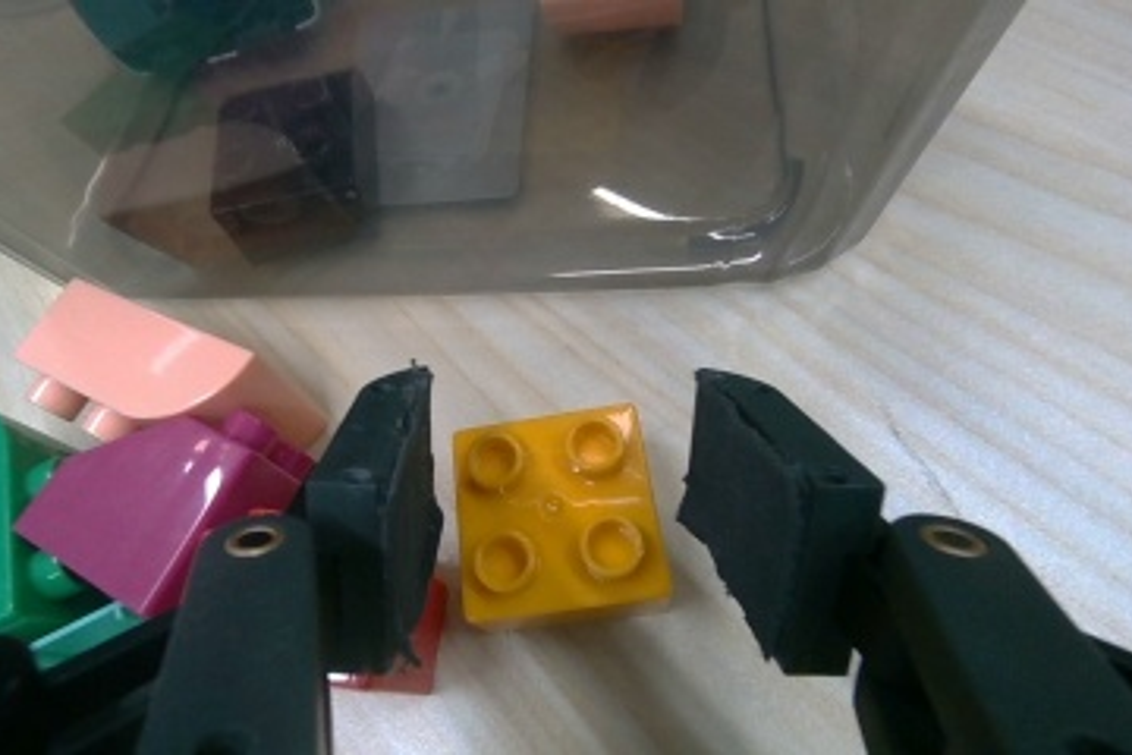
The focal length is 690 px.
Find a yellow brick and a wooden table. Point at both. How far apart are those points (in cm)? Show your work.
Yellow brick: at (561, 514), depth ≈ 9.3 cm
Wooden table: at (1036, 316), depth ≈ 12.7 cm
Difference in the image plane ≈ 9.7 cm
Depth difference = 12.7 - 9.3 = 3.4 cm
Straight-line distance = √(difference in the image plane² + depth difference²) = √(9.7² + 3.4²) = 10.3 cm
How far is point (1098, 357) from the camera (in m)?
0.122
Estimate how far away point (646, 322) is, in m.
0.141
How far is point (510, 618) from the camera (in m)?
0.088
